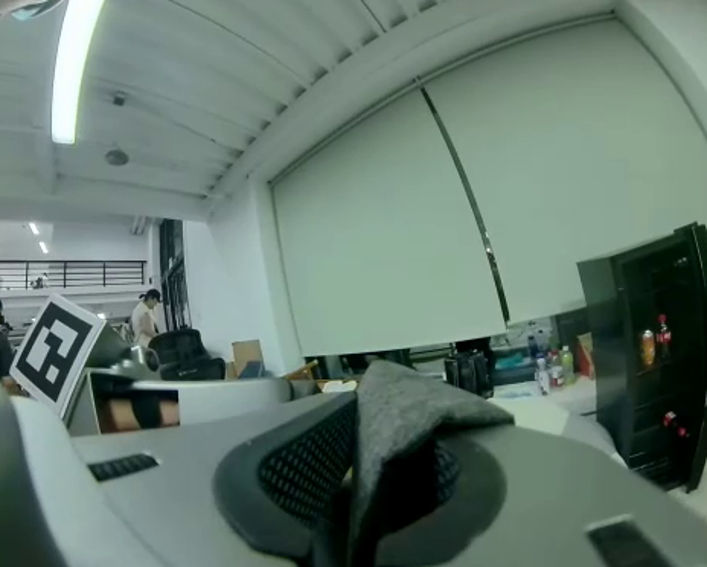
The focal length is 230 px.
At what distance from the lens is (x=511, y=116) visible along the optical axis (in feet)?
3.302

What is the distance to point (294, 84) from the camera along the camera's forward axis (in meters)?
1.485

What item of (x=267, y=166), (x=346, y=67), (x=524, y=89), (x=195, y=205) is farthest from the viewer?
(x=195, y=205)

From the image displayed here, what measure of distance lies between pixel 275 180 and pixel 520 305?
2.368 m

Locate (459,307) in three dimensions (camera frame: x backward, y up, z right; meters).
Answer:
(-1.280, -0.142, 0.624)

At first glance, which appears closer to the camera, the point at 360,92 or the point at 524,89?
the point at 524,89

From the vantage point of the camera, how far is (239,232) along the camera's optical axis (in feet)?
7.436

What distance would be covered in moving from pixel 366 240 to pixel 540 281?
112.7cm

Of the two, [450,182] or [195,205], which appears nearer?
[450,182]

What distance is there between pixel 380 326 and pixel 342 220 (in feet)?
2.801

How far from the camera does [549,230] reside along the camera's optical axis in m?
0.971

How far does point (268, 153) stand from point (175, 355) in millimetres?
1807

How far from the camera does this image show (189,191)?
2396 mm

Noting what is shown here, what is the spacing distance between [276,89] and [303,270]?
155.7cm

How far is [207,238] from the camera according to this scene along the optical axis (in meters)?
2.788

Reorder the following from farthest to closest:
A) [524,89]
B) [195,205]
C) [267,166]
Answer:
[195,205]
[267,166]
[524,89]

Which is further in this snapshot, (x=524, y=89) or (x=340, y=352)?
(x=340, y=352)

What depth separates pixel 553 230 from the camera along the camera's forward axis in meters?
0.957

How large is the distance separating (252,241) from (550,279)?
2.354 metres

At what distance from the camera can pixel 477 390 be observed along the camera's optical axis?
1.109m

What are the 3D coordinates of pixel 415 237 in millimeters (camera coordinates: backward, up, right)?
(-1415, 296, 392)

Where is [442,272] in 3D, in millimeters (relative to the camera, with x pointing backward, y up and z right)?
(-1328, 68, 537)

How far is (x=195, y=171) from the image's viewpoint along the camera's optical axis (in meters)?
2.122
